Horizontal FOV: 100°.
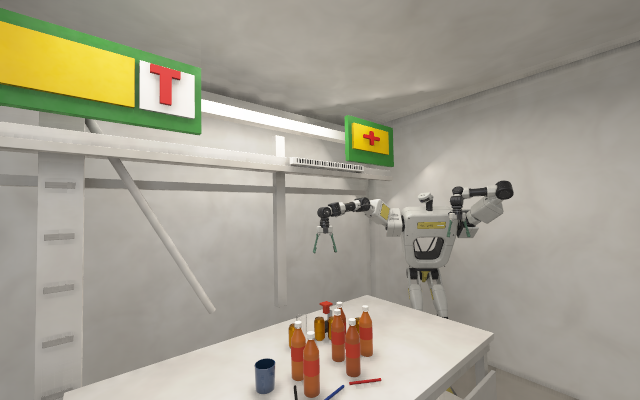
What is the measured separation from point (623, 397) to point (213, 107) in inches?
133.82

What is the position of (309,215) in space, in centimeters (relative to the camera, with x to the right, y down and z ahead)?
(-11.6, 17.1, 296.8)

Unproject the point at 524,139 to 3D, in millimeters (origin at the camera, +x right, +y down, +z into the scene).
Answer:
(1738, -514, 2289)

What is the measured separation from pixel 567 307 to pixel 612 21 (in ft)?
6.415

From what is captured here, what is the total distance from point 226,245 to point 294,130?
45.75 inches

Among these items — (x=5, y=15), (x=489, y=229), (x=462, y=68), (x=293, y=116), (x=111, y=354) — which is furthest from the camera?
(x=293, y=116)

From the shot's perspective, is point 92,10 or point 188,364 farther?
point 92,10

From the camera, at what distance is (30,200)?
1.635 meters

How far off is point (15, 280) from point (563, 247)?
12.195 feet

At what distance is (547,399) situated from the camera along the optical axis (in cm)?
202.6

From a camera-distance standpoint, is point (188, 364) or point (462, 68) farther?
point (462, 68)

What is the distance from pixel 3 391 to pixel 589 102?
422.8 cm

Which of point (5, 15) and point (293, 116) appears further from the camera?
point (293, 116)

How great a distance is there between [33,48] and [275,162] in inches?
45.15

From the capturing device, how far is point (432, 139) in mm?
2923

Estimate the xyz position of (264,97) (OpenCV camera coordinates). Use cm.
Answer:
(-53.3, -98.5, 258.9)

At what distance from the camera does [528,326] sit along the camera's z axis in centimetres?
225.8

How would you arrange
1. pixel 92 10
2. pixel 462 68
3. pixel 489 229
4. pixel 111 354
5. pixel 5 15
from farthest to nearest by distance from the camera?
1. pixel 489 229
2. pixel 462 68
3. pixel 111 354
4. pixel 92 10
5. pixel 5 15

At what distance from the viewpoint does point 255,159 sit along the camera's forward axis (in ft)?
5.520

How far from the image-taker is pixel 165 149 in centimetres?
137.0

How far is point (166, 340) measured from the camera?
80.95 inches

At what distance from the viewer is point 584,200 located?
2.003 meters

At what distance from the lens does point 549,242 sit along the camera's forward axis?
7.076 feet
